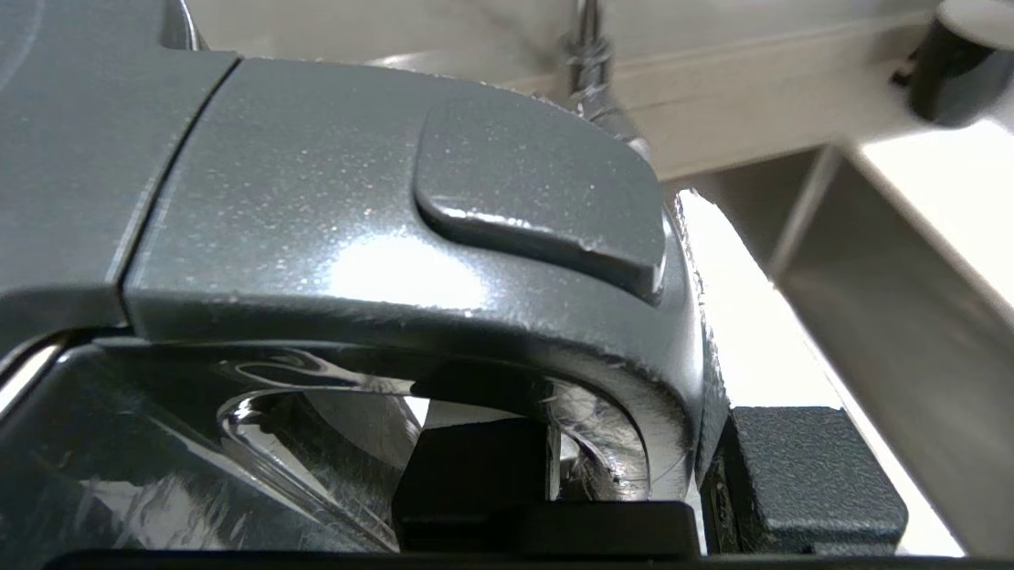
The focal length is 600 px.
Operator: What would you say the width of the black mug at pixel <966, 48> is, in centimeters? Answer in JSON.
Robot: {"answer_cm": 8.7}
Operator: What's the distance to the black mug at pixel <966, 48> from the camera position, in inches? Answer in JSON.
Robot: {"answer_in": 20.1}
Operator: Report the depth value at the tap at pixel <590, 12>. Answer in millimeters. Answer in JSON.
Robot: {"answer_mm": 419}
